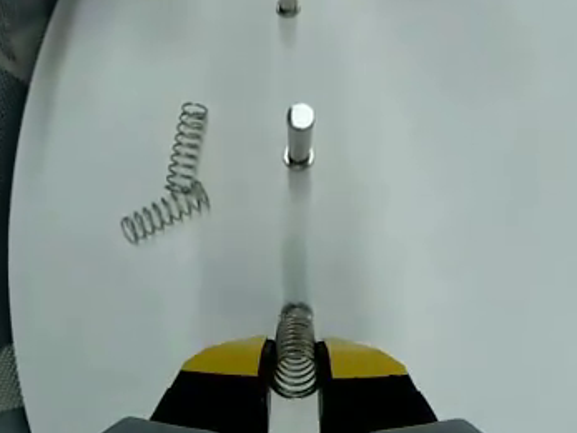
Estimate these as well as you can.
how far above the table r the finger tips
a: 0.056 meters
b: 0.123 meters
a
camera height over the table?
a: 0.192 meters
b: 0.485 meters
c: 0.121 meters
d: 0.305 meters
a
